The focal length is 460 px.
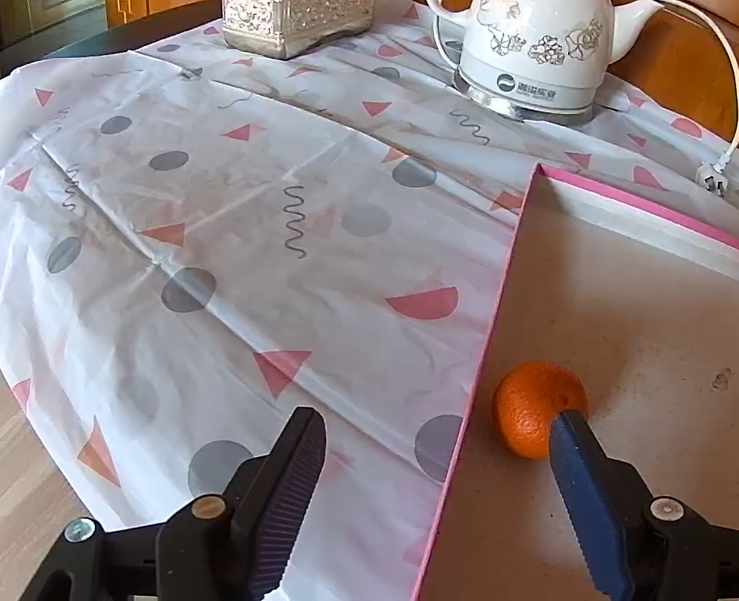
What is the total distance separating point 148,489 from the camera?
172mm

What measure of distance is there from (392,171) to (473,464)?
20.9cm

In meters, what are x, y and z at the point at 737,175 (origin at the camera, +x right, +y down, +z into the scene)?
(0.397, -0.139, 0.372)

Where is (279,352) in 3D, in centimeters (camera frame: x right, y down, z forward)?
(-4.1, 2.3, 20.7)

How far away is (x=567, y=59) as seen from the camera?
1.129 feet

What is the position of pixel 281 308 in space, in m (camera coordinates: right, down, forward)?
(-0.043, 0.004, 0.225)

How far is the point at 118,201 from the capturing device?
0.907 feet

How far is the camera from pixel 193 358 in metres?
0.20

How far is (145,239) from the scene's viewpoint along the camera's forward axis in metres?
0.25

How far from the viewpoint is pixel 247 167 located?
31.1 cm

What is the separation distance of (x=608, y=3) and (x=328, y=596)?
1.604ft

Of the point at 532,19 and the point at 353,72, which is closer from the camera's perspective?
the point at 532,19

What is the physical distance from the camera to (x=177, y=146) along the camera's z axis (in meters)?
0.33

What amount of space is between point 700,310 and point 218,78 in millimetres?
474

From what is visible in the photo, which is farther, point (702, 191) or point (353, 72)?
point (353, 72)

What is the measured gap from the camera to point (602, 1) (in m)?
0.32

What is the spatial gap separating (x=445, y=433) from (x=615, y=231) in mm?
197

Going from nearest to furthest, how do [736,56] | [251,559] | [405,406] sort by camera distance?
[251,559] → [405,406] → [736,56]

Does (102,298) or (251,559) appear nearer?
(251,559)

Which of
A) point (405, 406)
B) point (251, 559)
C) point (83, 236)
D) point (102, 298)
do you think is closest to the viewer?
point (251, 559)

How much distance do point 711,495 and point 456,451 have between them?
13.5 centimetres

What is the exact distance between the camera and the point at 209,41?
1.675ft

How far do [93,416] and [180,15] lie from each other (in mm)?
677
